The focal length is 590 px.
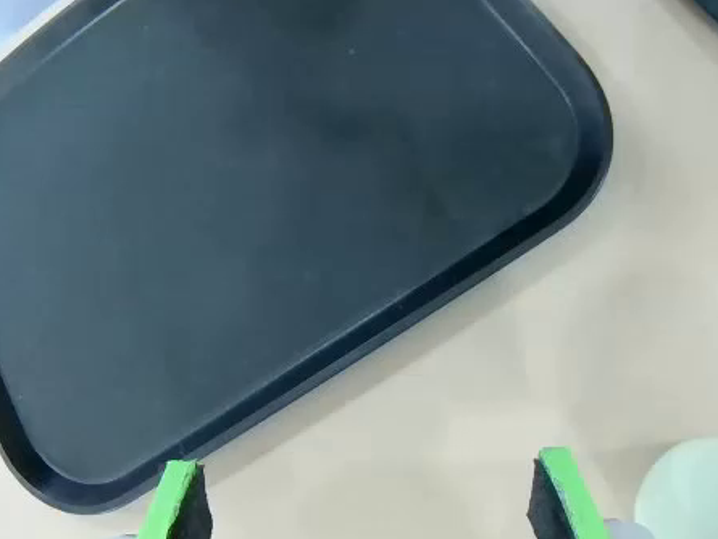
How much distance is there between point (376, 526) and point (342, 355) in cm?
7.7

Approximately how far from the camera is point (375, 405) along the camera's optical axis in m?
0.247

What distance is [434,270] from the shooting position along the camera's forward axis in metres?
0.252

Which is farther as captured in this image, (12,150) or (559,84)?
(12,150)

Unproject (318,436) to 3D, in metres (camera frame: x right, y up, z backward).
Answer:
(-0.018, -0.073, -0.248)

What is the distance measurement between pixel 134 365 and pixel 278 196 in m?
0.105

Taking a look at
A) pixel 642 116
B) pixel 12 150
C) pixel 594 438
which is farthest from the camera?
pixel 12 150

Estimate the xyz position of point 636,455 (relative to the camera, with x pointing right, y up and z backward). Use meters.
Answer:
(0.123, -0.081, -0.229)

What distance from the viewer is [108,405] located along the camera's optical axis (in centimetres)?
26.0

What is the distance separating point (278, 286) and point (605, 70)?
0.192 m

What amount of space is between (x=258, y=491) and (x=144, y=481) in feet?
0.180

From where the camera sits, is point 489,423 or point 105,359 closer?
point 489,423

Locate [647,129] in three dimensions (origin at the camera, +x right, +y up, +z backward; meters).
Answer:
(0.139, 0.070, -0.255)

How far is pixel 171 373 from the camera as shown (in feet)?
0.849

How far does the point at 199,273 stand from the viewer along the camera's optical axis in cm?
26.6

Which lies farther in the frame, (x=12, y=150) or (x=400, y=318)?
(x=12, y=150)

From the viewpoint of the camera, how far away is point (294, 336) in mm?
255

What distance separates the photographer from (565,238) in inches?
9.87

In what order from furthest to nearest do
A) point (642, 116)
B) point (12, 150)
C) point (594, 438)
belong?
point (12, 150)
point (642, 116)
point (594, 438)

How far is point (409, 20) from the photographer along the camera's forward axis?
278 millimetres

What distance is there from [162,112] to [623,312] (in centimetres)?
24.6

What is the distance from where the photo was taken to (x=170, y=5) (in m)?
0.300

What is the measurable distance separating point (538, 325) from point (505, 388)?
0.031 m
